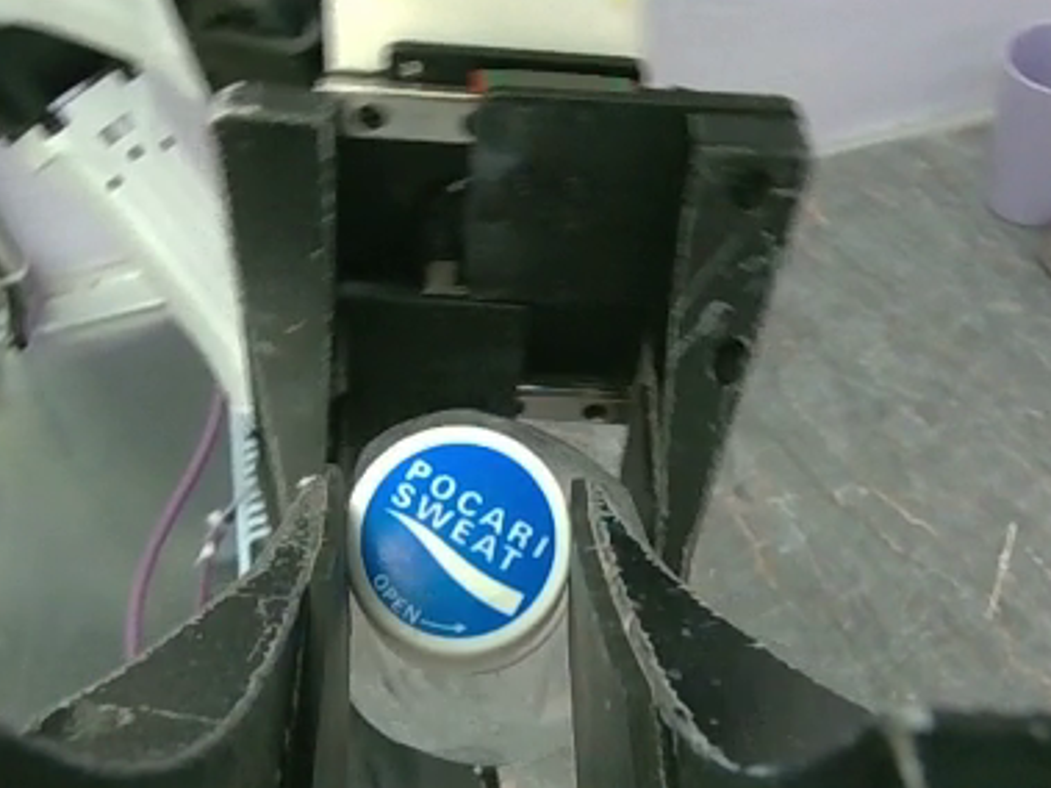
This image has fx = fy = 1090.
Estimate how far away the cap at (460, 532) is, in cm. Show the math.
True size: about 2.9 cm
Edge pixels: (460, 425), (460, 661)
Apparent size = 661 - 425 = 236 px
Depth = focal length * true size / apparent size = 1090 * 2.9 / 236 = 13.4 cm
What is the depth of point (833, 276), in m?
0.78
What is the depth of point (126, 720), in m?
0.07
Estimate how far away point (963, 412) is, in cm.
69.9
